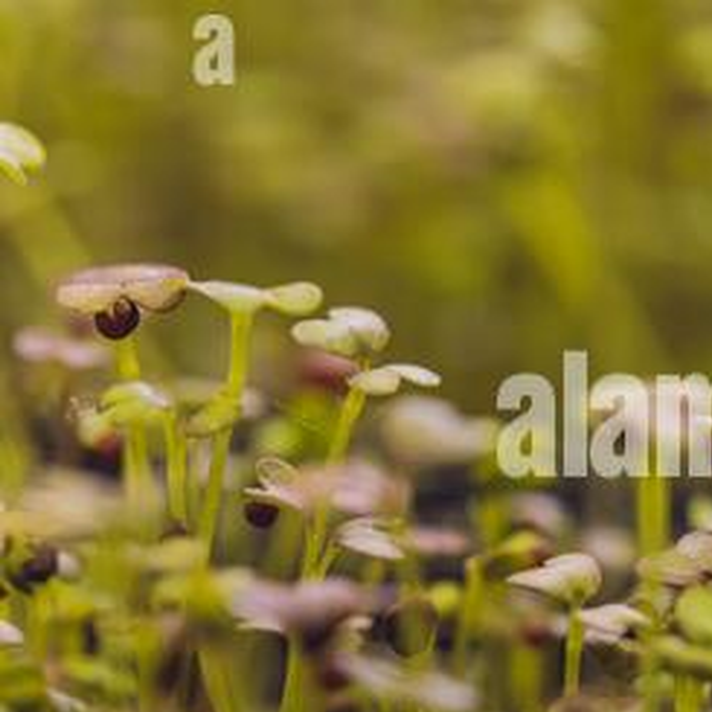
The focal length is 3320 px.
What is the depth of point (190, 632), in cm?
26.7
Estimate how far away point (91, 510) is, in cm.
27.2
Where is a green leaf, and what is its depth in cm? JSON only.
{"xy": [263, 297], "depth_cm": 26.9}
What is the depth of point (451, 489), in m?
0.368
